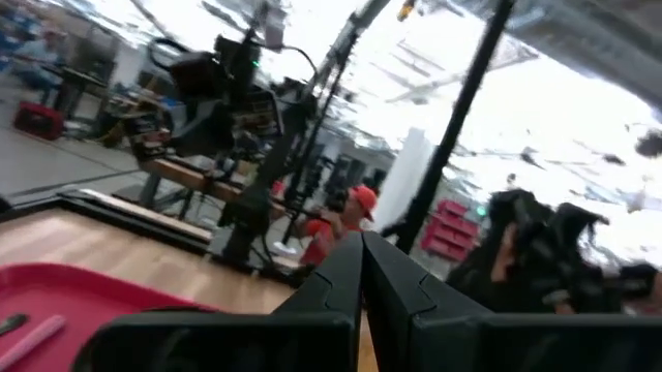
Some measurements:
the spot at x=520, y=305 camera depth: 77.2cm
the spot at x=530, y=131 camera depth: 443.7cm
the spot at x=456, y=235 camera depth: 464.5cm
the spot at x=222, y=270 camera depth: 71.6cm
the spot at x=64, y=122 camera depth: 460.9cm
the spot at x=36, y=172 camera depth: 320.8cm
